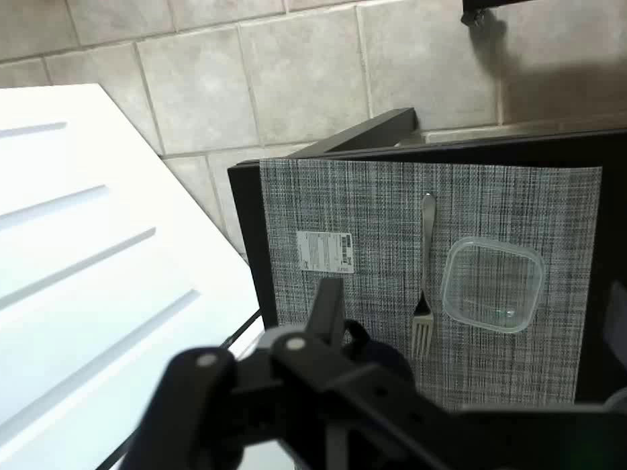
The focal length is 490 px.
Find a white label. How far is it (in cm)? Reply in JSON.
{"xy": [325, 251], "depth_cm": 52.4}
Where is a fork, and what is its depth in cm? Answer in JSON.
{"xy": [425, 268], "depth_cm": 49.9}
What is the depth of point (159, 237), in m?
1.246
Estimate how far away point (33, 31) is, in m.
1.330
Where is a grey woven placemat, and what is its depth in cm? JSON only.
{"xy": [383, 202], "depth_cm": 48.8}
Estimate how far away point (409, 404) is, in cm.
8.8
